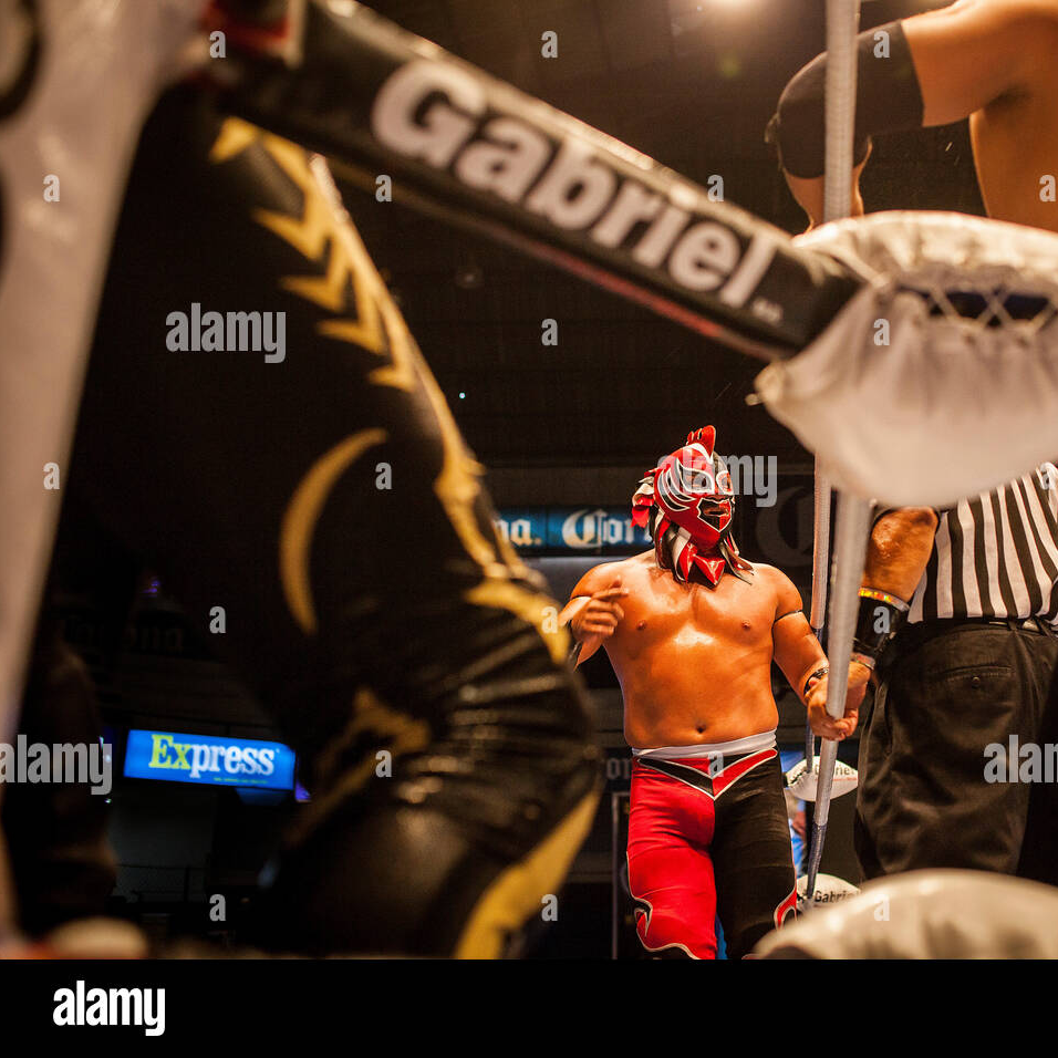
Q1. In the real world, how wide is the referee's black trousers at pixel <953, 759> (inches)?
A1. Around 14 in.

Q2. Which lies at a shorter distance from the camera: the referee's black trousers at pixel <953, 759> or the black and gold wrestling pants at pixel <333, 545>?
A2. The black and gold wrestling pants.

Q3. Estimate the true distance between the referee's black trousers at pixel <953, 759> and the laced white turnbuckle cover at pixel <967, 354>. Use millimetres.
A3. Around 1440 mm.

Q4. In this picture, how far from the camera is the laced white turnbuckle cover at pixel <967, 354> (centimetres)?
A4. Around 121 cm.

